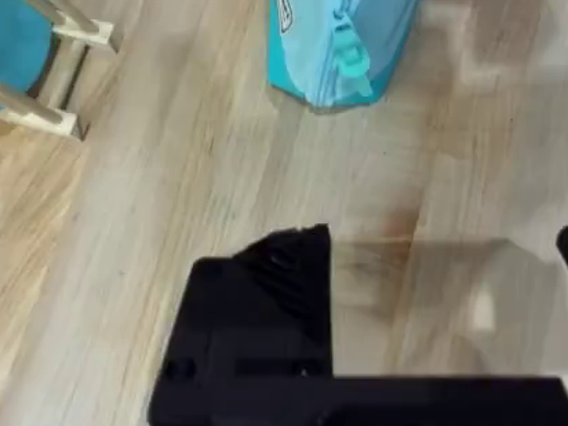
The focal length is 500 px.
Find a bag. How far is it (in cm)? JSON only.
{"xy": [338, 29], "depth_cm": 26.0}
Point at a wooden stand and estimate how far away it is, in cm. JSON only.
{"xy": [25, 112], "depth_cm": 32.9}
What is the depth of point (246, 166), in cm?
33.7
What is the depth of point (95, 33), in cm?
34.5
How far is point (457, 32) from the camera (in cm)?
34.2
